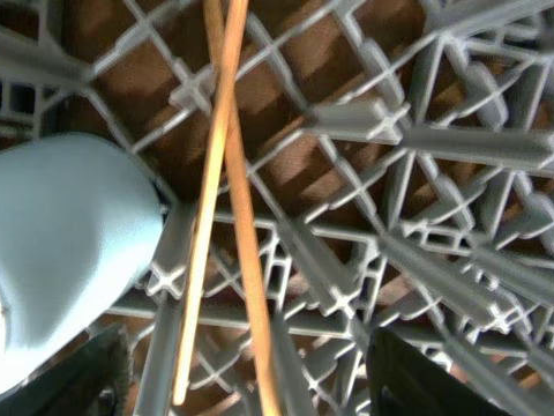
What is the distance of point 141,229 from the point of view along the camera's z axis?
14.3 centimetres

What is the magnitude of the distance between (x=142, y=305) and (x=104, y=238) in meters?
0.081

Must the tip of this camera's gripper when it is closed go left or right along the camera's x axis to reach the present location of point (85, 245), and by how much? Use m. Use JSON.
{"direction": "left", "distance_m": 0.048}

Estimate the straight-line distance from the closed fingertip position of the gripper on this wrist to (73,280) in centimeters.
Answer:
5.0

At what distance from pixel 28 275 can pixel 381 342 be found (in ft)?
0.280

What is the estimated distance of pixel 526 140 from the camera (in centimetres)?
12.5

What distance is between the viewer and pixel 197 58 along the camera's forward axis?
0.571ft

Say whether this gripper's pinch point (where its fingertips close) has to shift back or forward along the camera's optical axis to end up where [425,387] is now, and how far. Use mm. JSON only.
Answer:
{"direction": "back", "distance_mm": 27}

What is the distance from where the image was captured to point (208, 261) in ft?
0.612

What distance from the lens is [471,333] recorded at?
22.1cm

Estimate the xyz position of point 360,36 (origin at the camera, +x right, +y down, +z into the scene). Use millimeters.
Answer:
(38, -79, 176)

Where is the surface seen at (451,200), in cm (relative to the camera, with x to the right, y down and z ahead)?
(8.7, -0.4, 19.6)

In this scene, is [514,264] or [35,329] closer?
[35,329]

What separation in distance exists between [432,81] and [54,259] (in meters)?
0.179

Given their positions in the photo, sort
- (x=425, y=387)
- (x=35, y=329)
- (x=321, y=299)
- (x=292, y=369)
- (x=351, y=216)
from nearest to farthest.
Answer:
(x=425, y=387) → (x=35, y=329) → (x=321, y=299) → (x=292, y=369) → (x=351, y=216)

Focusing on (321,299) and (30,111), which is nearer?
(321,299)

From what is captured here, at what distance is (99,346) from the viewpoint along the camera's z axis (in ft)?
0.249

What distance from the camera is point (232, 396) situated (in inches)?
8.77

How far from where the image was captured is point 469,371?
0.206 meters

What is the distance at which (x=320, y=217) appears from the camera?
200mm

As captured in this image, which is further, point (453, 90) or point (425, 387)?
point (453, 90)

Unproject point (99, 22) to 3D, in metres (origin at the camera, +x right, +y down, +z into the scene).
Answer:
(-0.081, -0.085, 0.163)

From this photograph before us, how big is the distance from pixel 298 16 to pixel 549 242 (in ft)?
0.591

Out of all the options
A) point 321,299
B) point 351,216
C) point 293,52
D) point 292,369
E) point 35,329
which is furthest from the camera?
point 351,216

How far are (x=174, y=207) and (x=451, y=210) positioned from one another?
0.135 meters

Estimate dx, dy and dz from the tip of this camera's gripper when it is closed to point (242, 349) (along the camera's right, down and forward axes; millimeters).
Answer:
(-9, 40, 102)

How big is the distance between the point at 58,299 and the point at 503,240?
210 mm
